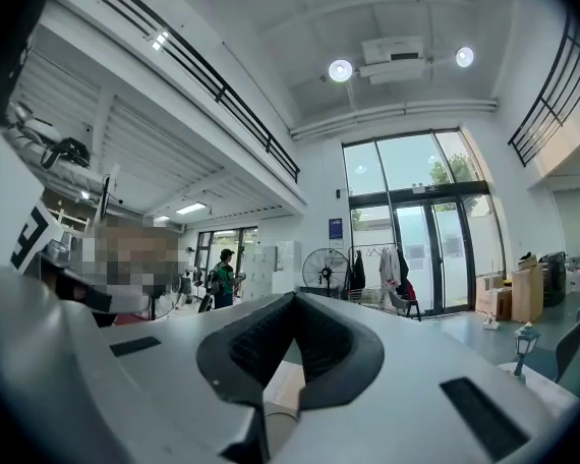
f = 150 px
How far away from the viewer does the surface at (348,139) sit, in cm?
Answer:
Estimated at 357.3 cm.
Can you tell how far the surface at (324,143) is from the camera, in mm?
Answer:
Depth: 3769 mm.
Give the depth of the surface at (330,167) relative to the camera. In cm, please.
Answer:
Depth: 353.1 cm.
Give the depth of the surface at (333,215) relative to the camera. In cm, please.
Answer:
Around 324.9 cm.
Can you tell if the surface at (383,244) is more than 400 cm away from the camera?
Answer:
No
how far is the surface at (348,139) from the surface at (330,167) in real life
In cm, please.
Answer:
It comes to 107.1 cm.
